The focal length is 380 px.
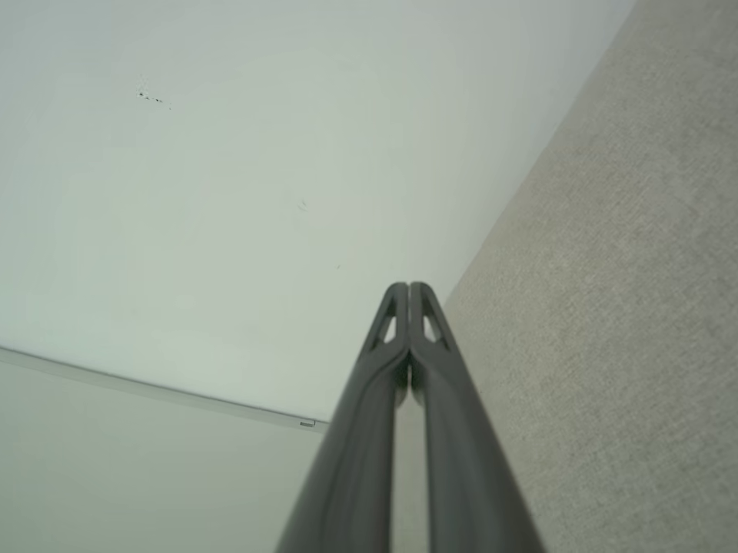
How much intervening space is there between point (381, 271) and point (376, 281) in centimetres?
2.7

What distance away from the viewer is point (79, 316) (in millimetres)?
882

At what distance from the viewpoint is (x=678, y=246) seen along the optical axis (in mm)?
174

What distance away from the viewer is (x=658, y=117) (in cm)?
21.4

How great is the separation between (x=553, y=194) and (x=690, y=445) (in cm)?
22.5

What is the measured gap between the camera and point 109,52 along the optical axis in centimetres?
55.9

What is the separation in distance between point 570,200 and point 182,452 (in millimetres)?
936

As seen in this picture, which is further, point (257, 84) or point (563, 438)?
point (257, 84)

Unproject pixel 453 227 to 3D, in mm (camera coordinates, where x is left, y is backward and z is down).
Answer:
(-147, -639, -85)

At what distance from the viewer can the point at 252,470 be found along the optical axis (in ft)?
2.970

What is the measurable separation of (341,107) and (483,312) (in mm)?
369

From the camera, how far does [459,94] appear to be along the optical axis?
1.687 ft

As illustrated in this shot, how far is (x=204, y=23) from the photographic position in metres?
0.517

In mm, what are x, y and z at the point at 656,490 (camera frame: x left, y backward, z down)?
(-128, -153, 96)

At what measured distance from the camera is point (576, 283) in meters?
0.241

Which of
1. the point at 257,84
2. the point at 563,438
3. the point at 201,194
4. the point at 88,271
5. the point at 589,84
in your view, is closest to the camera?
the point at 563,438

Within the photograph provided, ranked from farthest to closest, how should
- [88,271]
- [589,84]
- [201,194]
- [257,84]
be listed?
[88,271], [201,194], [257,84], [589,84]

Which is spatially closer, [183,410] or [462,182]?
[462,182]

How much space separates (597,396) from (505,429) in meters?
0.090

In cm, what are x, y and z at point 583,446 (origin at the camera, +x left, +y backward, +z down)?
(-11.9, -19.7, 9.5)

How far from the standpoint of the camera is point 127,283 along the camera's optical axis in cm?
82.8

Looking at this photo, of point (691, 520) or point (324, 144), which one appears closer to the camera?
point (691, 520)

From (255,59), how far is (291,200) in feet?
0.704
